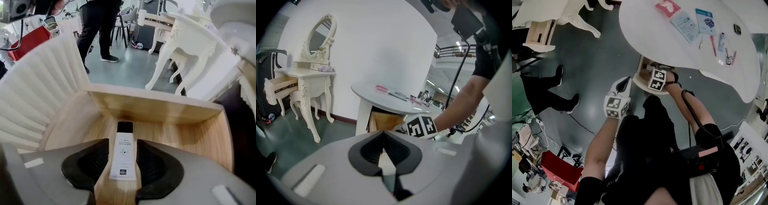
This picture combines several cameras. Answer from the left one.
I'd like the distance from the camera to the drawer floor located at (187, 134). -> about 17.7 cm
Tell me the distance from the viewpoint to point (98, 100). -> about 12.9 cm
Tell me how far into the scene point (151, 95) sits, measured from the camera. -> about 11.0 cm
